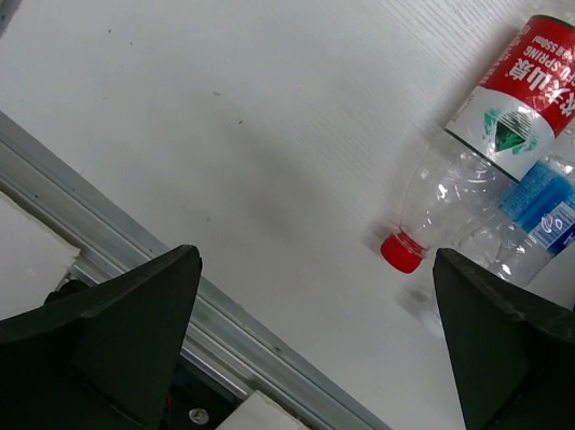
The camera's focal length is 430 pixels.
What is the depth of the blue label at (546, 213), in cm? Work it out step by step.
Real span: about 4.1 cm
Endpoints: (528, 233), (572, 186)
Span in pixels = sqrt((572 - 528)^2 + (233 - 186)^2) = 64 px
Depth = focal length * real span / span in pixels = 430 * 4.1 / 64 = 27.5 cm
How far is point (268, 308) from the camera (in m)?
0.385
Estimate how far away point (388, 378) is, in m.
0.398
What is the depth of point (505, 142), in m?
0.266
